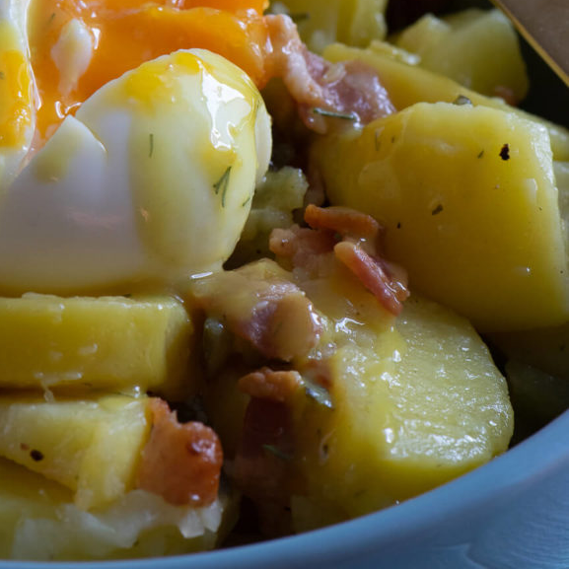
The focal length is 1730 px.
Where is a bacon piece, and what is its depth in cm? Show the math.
Location: (322, 79)
Edge pixels: (265, 20), (388, 115)
Apparent size = sqrt((388 - 265)^2 + (115 - 20)^2) = 155 px
Real size: about 1.7 cm
Depth = focal length * real size / apparent size = 1730 * 1.7 / 155 = 19.0 cm
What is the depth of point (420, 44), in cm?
20.6
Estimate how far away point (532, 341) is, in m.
0.179
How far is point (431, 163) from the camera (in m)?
0.175
